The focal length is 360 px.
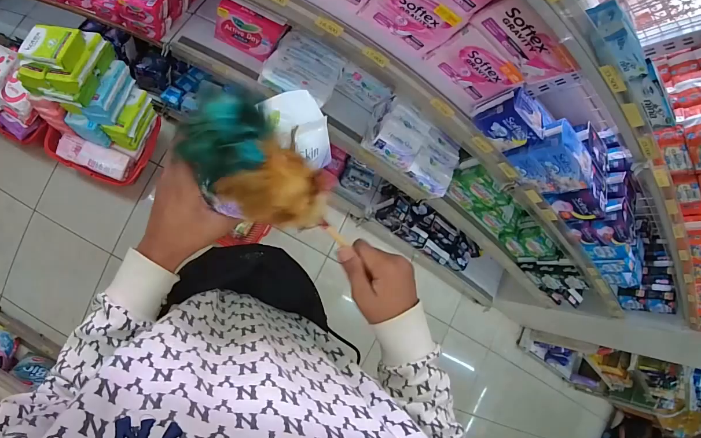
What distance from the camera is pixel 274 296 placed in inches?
18.69

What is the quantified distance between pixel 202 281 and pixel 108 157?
701 millimetres

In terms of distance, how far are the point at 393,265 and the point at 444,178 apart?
653 mm

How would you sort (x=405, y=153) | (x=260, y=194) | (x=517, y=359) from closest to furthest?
(x=260, y=194) → (x=405, y=153) → (x=517, y=359)

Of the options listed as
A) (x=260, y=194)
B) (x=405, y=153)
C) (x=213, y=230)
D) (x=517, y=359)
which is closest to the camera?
(x=260, y=194)

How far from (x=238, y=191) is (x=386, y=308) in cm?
20.1

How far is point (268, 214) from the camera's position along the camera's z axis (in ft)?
1.01

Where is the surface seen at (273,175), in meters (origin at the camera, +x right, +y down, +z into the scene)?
(-0.063, -0.037, 0.289)

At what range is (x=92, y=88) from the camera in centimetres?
62.9

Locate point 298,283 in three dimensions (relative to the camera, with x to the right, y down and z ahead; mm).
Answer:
(-72, 90, 490)

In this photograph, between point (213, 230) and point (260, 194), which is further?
point (213, 230)

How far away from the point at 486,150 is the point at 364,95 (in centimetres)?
39.4

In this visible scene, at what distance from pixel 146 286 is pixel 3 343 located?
985mm

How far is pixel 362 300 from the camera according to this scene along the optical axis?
37.9cm

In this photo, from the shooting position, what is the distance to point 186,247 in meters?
0.32

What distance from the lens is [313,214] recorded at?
327 mm

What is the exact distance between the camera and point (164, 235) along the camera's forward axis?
31.1 centimetres

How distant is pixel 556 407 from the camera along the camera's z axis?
195.6 cm

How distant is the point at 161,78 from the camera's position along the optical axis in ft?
3.11

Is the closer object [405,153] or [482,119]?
[482,119]

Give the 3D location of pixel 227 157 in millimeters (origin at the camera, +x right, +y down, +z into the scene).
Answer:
(-95, -50, 266)

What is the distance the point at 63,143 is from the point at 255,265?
861mm
